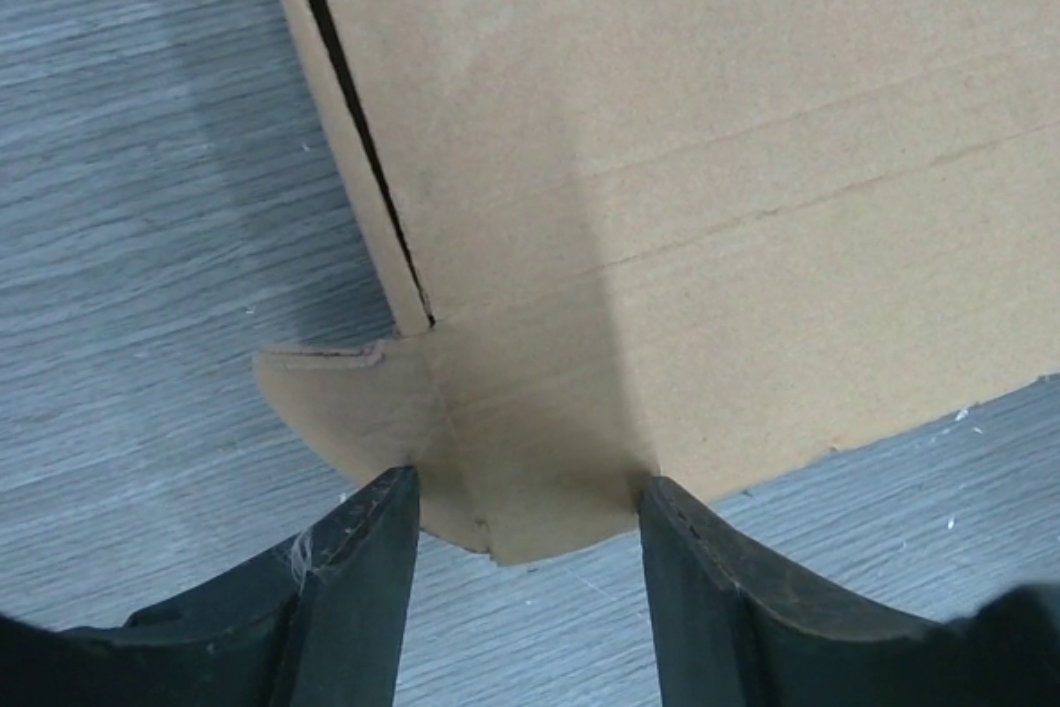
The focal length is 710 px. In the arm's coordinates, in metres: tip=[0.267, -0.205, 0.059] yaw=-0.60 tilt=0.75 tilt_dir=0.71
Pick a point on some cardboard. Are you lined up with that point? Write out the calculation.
Cardboard: pixel (715, 225)
Spot straight below the gripper: (518, 473)
Error right in the image ≈ 0.040 m
Error up in the image ≈ 0.054 m
Image right, in the arm's axes = (cos(yaw), sin(yaw)) = (cos(-0.60), sin(-0.60)) = (0.825, -0.565)
Image up, in the arm's axes = (-sin(yaw), cos(yaw)) = (0.565, 0.825)
Move = error right × image right + error up × image up = 0.040 × (0.825, -0.565) + 0.054 × (0.565, 0.825) = (0.064, 0.022) m
Goal = tip + move = (0.267, -0.205) + (0.064, 0.022) = (0.331, -0.183) m
Length of the move = √(0.064² + 0.022²) = 0.068 m
Lined up (within 0.02 m)? 0.068 ≥ 0.02, so no
